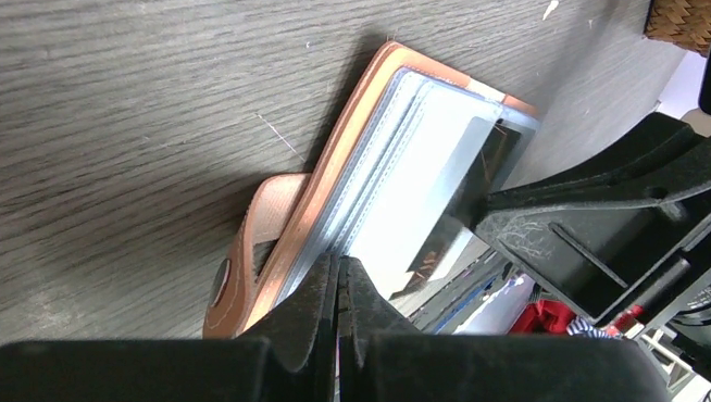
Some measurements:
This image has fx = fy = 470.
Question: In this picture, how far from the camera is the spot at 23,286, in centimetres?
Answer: The spot at 23,286 sits about 8.4 cm away.

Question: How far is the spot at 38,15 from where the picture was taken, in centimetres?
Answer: It's roughly 6.3 cm from the lens.

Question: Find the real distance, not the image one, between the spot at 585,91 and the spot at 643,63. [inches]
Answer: Best guess: 5.6 in.

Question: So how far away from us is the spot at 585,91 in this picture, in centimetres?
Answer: About 31.6 cm from the camera.

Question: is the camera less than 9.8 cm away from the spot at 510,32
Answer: no

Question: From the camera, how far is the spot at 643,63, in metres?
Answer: Maybe 0.410 m.

